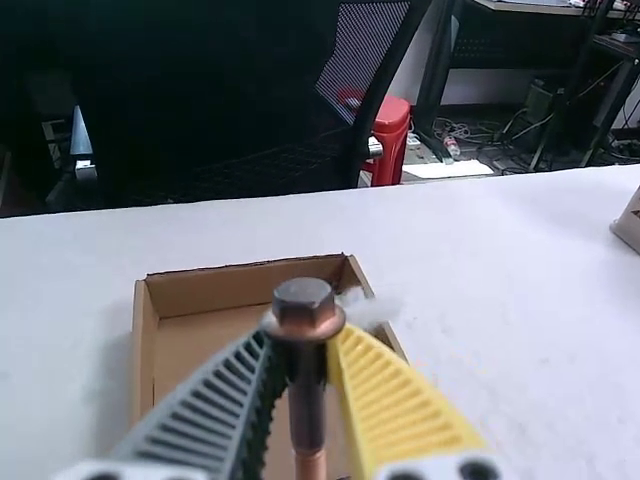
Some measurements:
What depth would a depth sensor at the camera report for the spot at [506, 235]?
Approximately 17.1 inches.
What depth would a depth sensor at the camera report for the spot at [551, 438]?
Approximately 11.0 inches.
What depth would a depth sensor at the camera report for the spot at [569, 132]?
Approximately 79.5 inches.
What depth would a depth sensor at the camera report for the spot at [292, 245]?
Approximately 16.1 inches.
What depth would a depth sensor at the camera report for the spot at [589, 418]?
Approximately 11.5 inches.
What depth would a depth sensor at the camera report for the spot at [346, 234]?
Approximately 16.7 inches.
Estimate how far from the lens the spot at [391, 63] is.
Around 26.8 inches.
